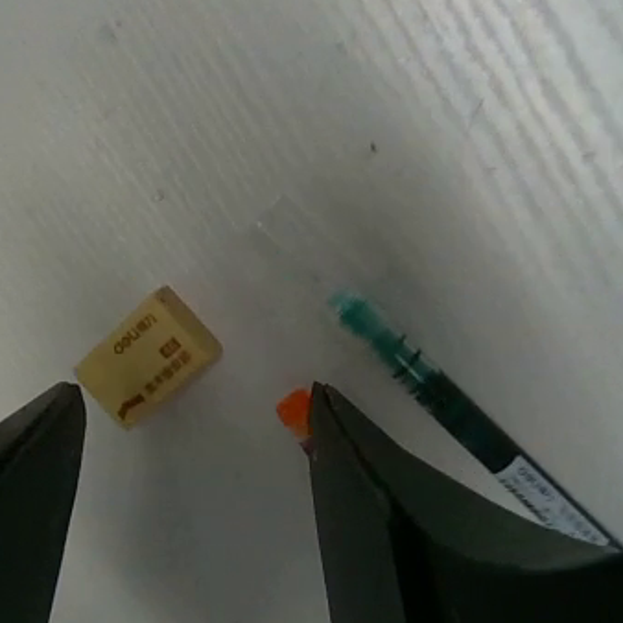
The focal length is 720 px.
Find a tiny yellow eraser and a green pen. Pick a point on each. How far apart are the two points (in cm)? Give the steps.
Tiny yellow eraser: pixel (150, 356), depth: about 18.4 cm
Green pen: pixel (465, 419), depth: about 17.3 cm
Difference in the image plane: about 7.8 cm
Depth difference = 18.4 - 17.3 = 1.1 cm
Total distance = sqrt(difference in the image plane^2 + depth difference^2) = sqrt(7.8^2 + 1.1^2) = 7.9 cm
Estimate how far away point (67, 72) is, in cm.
18.2
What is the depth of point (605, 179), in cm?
15.7
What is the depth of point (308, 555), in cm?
19.8
